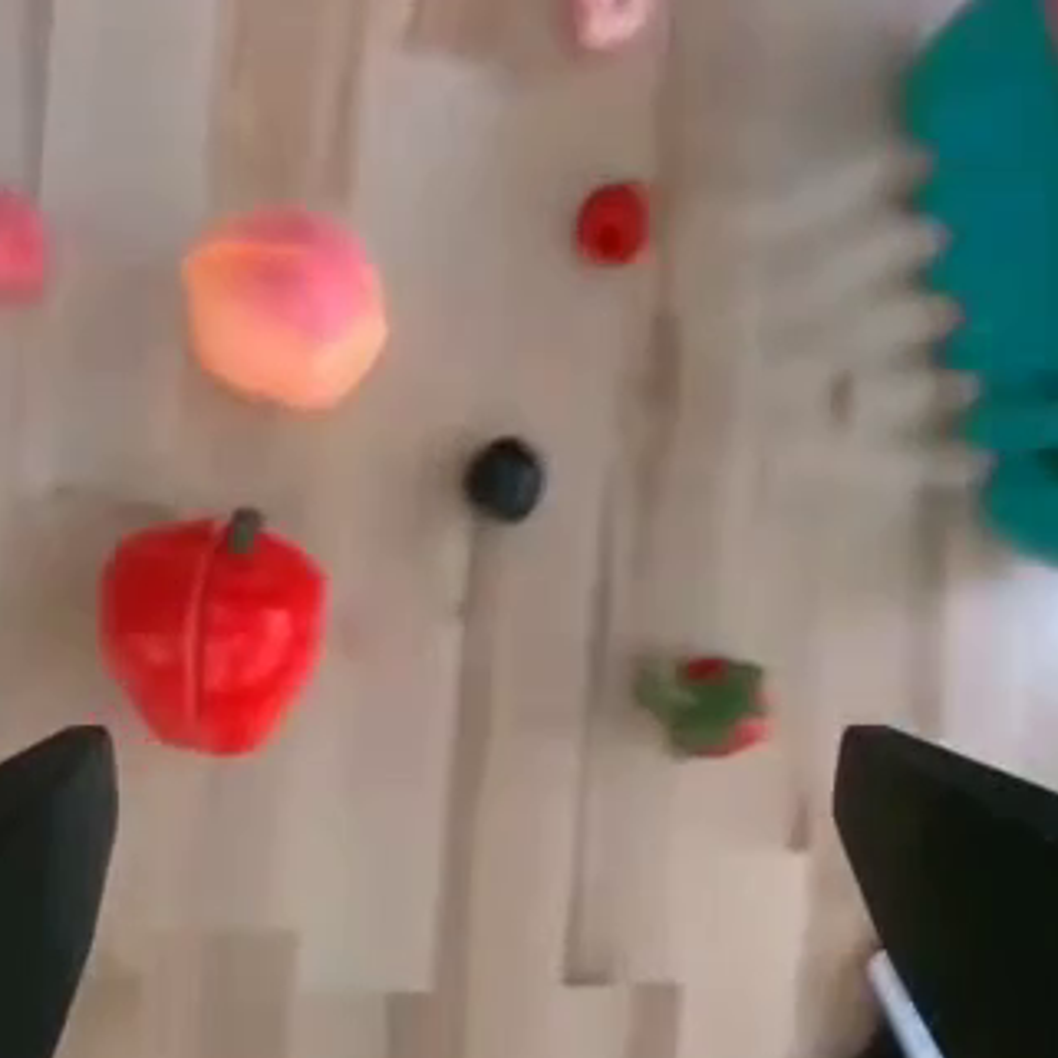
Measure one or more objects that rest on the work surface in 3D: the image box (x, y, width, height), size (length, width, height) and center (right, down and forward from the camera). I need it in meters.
peach: [185, 211, 204, 201]; [0.050, 0.046, 0.044]; [-0.067, -0.055, 0.286] m
red raspberry: [577, 181, 72, 86]; [0.021, 0.019, 0.018]; [0.023, -0.092, 0.337] m

